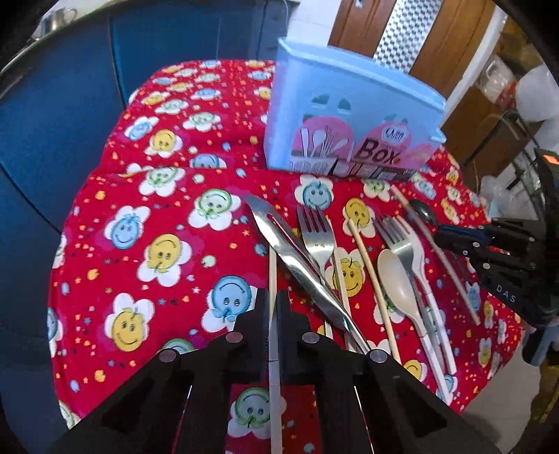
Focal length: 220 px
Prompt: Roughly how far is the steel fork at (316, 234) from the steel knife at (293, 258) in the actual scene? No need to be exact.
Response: That's roughly 3 cm.

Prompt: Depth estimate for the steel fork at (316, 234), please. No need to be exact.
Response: About 15 cm.

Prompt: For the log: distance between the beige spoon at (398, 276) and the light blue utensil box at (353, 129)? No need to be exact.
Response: I'd say 12 cm.

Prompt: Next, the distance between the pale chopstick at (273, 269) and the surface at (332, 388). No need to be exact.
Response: Estimated: 9 cm.

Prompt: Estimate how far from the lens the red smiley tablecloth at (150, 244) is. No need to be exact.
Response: It's roughly 14 cm from the lens.

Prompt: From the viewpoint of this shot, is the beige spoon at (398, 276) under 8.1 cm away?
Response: no

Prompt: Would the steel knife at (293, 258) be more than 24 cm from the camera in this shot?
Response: no

